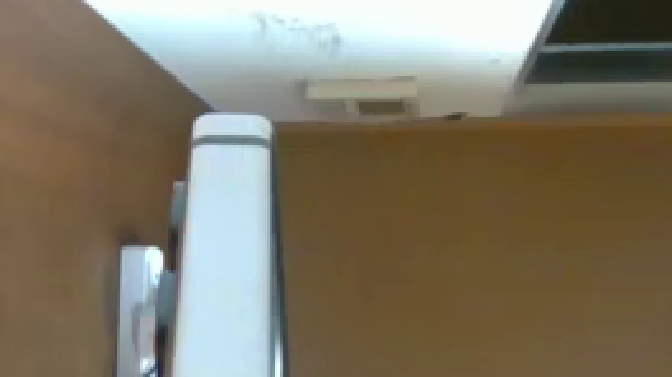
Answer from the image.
pixel <304, 136> vs pixel <54, 113> farther: pixel <304, 136>
pixel <143, 57> vs pixel <518, 215> farther: pixel <518, 215>
pixel <640, 59> vs pixel <42, 309> farther: pixel <640, 59>
